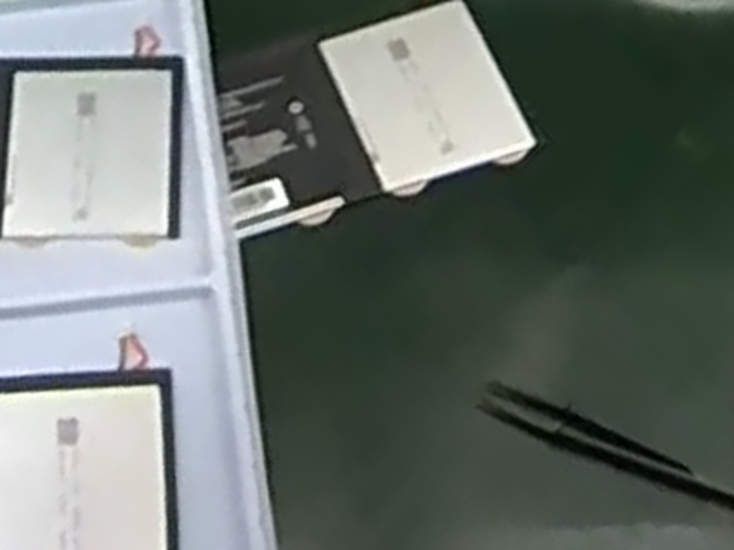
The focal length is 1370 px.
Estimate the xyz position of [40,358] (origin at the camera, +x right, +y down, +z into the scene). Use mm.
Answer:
(-137, 35, 564)

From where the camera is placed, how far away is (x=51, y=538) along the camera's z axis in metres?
0.531

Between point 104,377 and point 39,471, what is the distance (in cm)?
4.8

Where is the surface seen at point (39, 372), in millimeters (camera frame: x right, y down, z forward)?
(-137, 40, 561)

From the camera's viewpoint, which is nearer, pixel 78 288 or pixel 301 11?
pixel 78 288

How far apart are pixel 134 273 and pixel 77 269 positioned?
25mm

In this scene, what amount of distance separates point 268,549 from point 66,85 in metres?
0.232

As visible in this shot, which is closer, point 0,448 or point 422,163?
point 0,448

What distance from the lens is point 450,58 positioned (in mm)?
650

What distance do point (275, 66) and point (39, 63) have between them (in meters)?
0.109

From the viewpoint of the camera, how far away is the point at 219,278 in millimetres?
583

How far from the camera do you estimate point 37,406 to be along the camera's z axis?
1.818 ft

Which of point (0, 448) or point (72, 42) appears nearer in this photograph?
point (0, 448)

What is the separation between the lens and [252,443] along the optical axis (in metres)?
0.557

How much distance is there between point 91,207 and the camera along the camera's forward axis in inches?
23.41

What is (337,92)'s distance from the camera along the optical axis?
636 millimetres

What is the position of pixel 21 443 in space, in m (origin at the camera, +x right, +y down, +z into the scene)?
(-0.141, 0.069, 0.545)

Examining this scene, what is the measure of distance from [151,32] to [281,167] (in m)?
0.090

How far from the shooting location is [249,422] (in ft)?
1.840

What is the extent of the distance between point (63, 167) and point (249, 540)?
188 mm

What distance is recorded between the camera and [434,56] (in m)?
0.651
